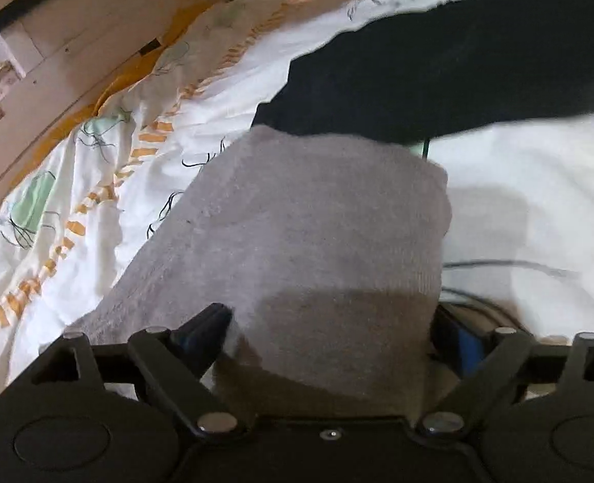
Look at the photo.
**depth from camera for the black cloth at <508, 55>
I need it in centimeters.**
The camera is 22.0 cm from the black cloth at <508, 55>.

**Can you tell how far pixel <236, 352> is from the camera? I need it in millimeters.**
That's 120 mm.

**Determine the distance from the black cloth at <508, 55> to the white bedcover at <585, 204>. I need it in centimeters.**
14.7 cm or so.

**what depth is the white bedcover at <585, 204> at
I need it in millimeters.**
I'd estimate 134 mm.

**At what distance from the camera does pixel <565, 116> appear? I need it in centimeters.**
That's 16.8 cm.

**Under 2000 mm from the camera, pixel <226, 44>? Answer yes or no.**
yes

